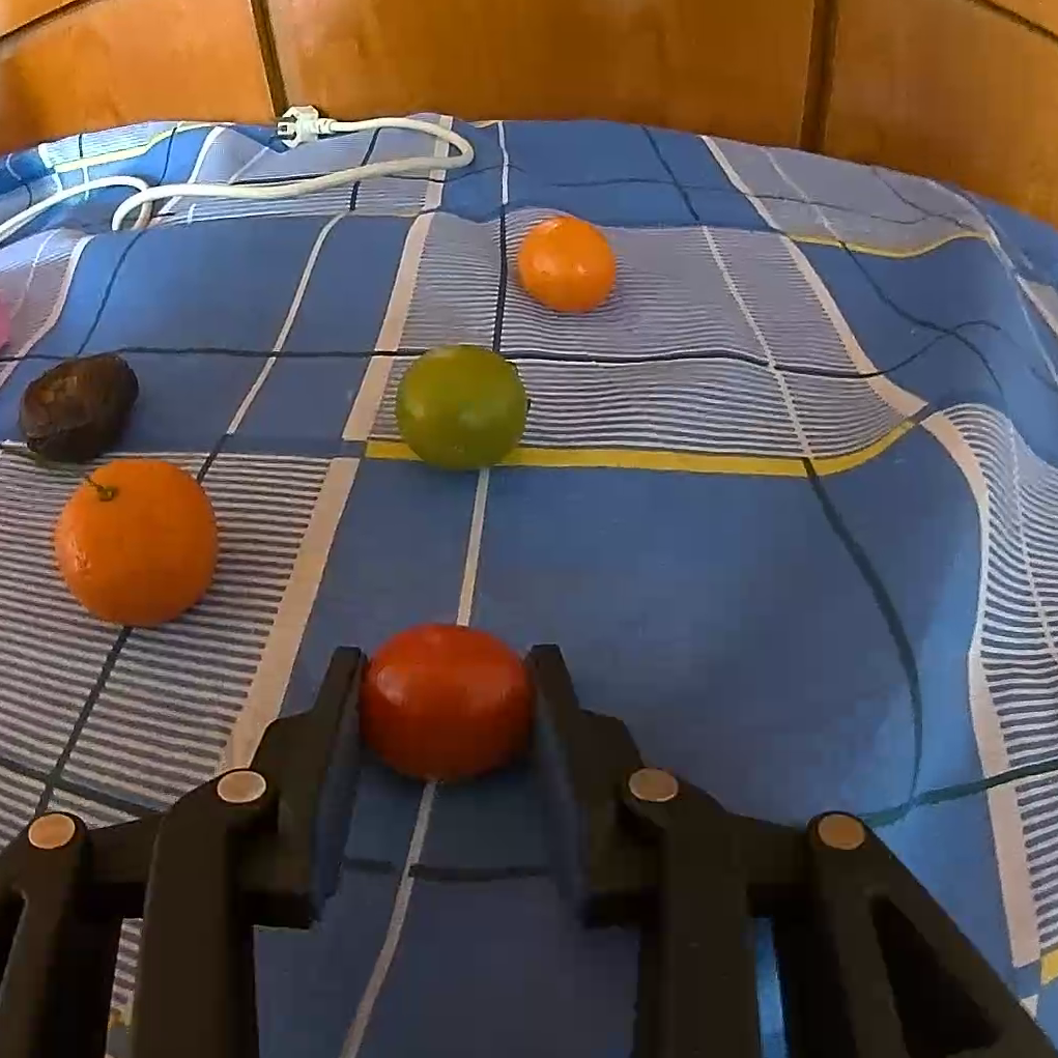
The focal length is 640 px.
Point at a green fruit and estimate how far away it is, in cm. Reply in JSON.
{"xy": [460, 405], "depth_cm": 15.1}
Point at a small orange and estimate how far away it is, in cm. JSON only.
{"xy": [138, 526], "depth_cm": 12.4}
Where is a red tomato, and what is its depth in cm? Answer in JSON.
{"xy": [444, 695], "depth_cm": 10.1}
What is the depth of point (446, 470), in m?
0.166
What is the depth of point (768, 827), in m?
0.070
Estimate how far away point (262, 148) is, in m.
0.371
